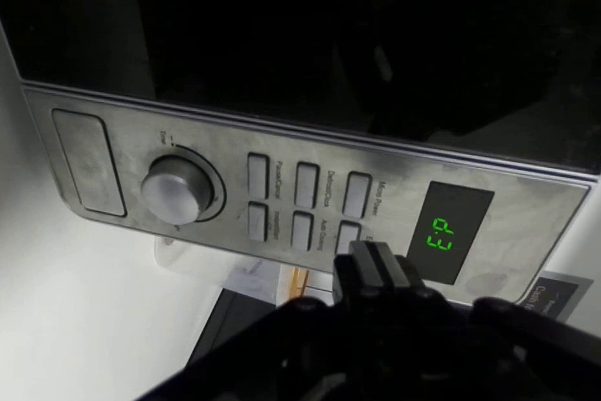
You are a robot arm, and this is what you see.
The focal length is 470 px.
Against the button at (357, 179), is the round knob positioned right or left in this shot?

left

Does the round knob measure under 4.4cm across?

yes

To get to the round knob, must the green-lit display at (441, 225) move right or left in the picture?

left

